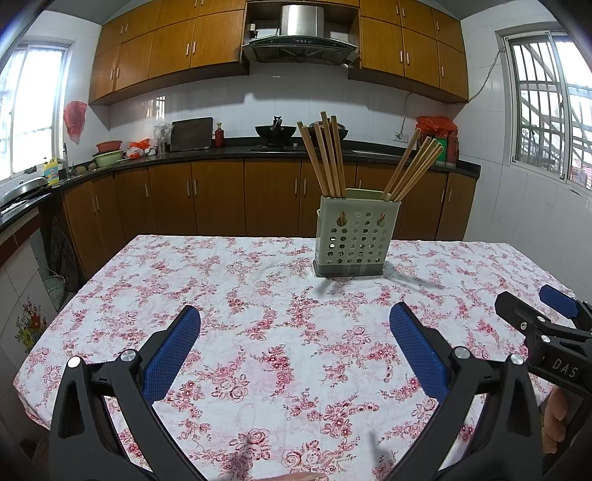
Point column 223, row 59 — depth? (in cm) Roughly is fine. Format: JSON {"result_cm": 126}
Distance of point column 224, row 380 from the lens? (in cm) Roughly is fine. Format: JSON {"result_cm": 21}
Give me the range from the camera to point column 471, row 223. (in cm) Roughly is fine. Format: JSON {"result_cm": 163}
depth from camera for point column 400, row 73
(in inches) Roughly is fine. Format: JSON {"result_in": 53}
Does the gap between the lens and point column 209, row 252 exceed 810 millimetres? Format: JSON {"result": false}
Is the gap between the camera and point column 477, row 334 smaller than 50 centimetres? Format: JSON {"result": true}
